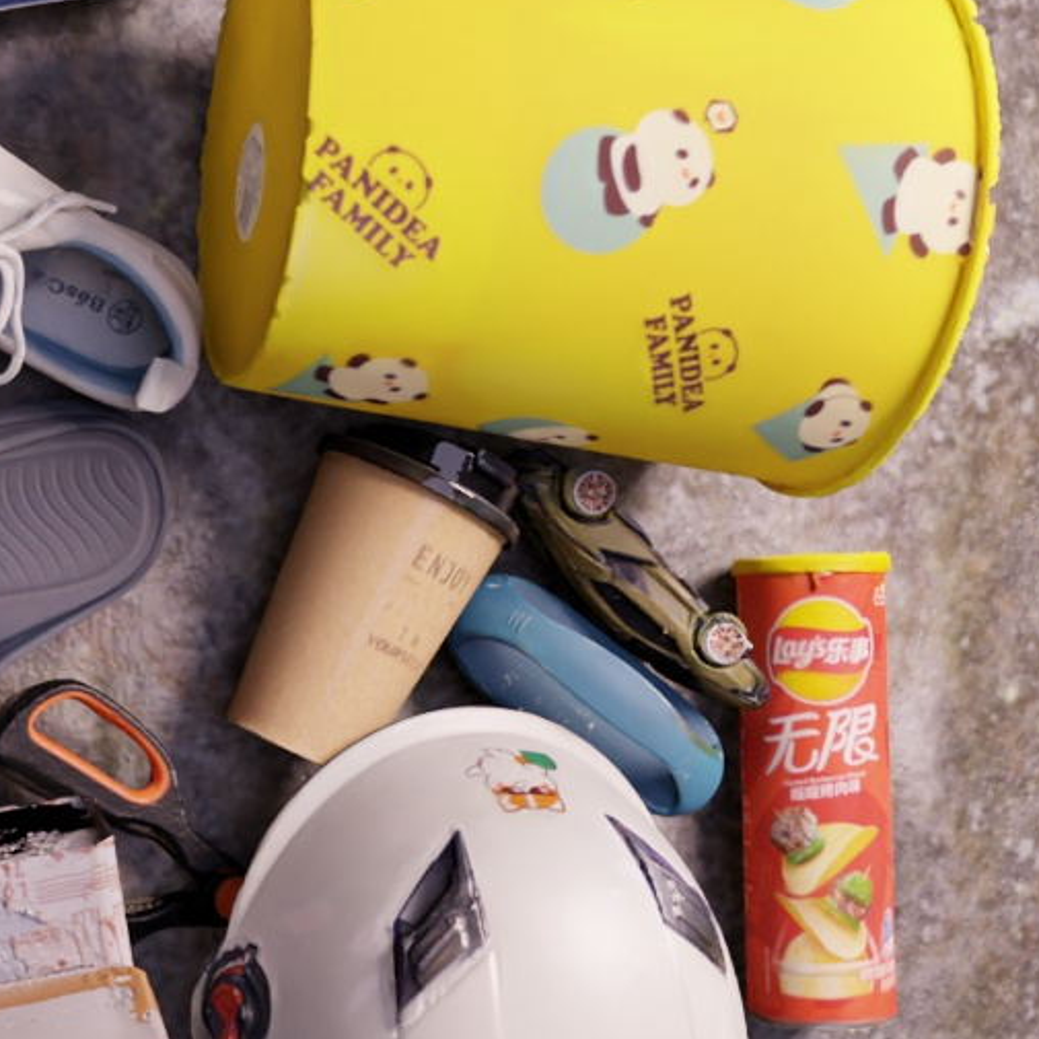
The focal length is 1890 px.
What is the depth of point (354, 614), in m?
0.737
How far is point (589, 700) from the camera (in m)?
0.791
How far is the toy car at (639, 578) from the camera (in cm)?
82.7
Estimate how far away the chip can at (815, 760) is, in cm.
87.3
